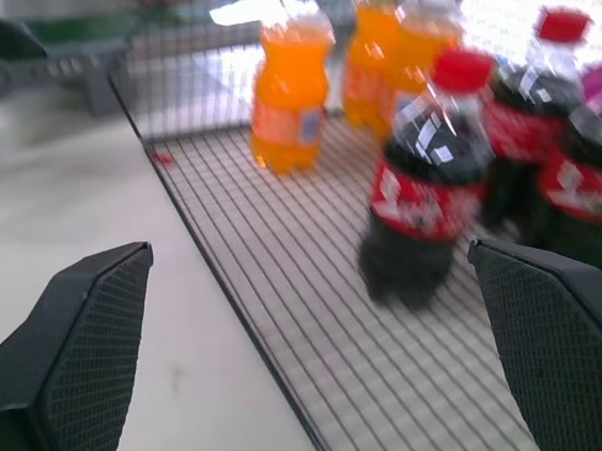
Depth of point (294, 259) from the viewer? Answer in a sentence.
From the viewpoint of this photo, point (294, 259) is 344 mm away.
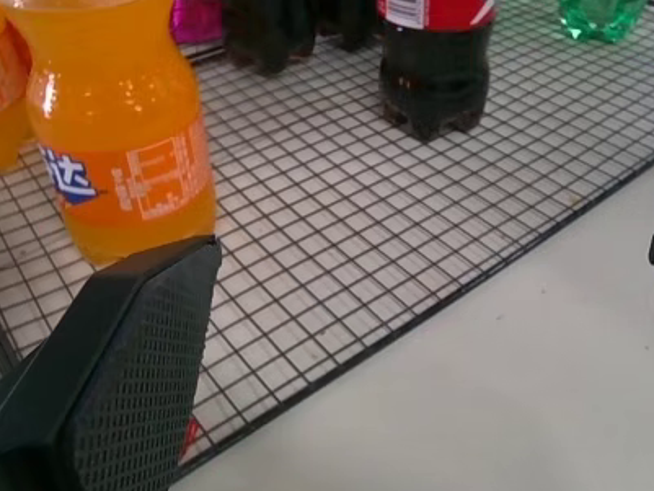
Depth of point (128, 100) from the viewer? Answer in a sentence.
From the viewpoint of this photo, point (128, 100) is 225 mm away.
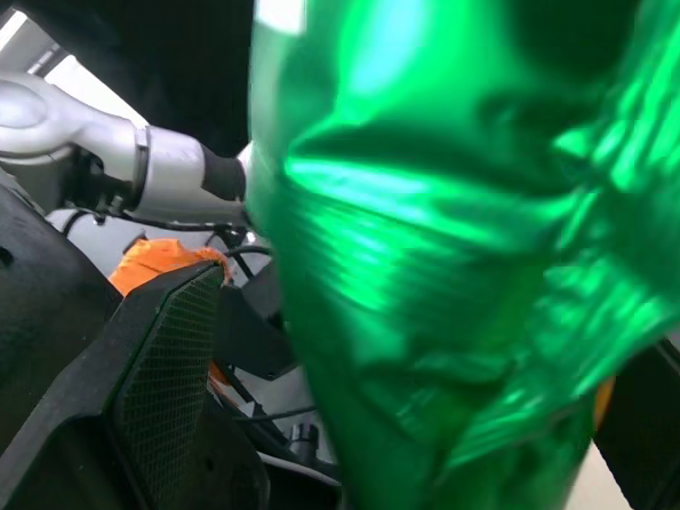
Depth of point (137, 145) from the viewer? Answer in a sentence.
From the viewpoint of this photo, point (137, 145) is 296 mm away.
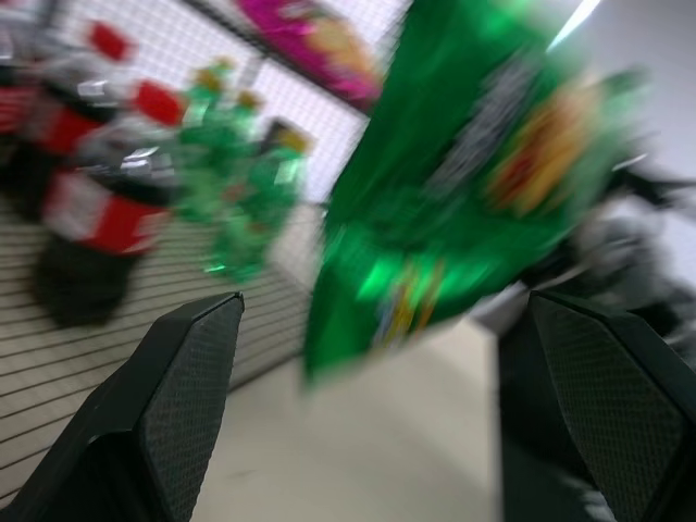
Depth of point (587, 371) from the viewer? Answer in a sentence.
From the viewpoint of this photo, point (587, 371) is 79 mm away.
